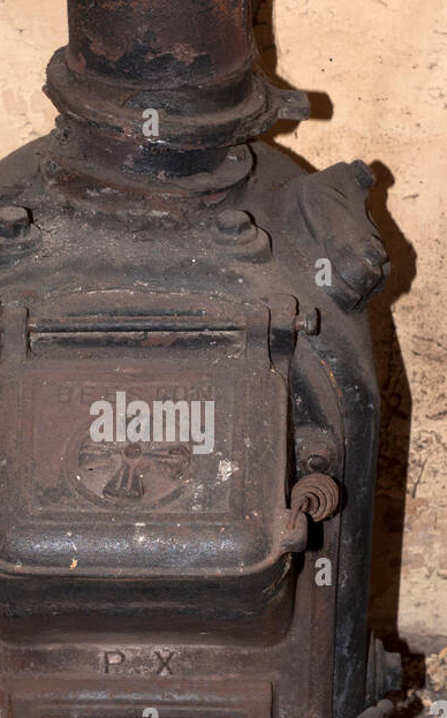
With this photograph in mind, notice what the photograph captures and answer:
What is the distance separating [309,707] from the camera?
99.6 inches

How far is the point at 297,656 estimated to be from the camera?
2.51m

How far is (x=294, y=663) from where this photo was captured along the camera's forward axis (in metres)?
2.51

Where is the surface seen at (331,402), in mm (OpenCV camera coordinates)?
(154, 63, 2424)

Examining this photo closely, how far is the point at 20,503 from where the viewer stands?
2.21 metres

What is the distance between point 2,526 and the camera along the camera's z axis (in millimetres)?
2195

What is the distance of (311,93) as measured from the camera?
10.1ft

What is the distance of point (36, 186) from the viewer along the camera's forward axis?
101 inches

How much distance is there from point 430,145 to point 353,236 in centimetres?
70

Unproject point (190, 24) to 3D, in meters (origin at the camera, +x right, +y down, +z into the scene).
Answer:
(-0.05, -0.47, 2.42)

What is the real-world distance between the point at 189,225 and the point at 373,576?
1248 millimetres

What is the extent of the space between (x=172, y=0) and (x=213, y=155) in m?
0.25

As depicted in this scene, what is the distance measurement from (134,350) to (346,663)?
63 cm

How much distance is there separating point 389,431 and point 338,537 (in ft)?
2.97

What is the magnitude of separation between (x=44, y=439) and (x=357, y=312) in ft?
1.78

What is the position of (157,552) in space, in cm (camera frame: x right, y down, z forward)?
(-9, 25, 219)

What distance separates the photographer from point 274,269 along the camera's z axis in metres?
2.46

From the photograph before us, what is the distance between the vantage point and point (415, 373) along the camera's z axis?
3.34m
